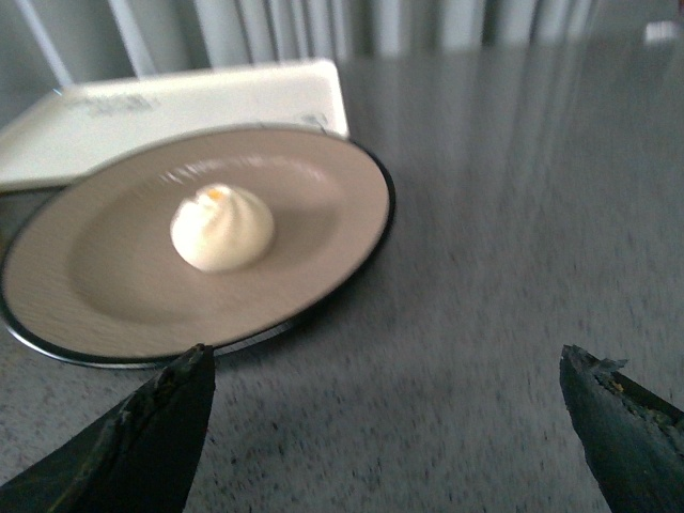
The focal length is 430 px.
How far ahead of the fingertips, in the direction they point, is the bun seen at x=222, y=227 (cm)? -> 13.4 centimeters.
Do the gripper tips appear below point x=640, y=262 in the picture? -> Yes.
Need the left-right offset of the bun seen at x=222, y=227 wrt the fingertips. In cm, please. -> 7.4 centimeters to the left.
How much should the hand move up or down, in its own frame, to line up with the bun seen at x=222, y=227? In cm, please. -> 3.0 centimeters down.
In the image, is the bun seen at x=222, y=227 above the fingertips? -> Yes.
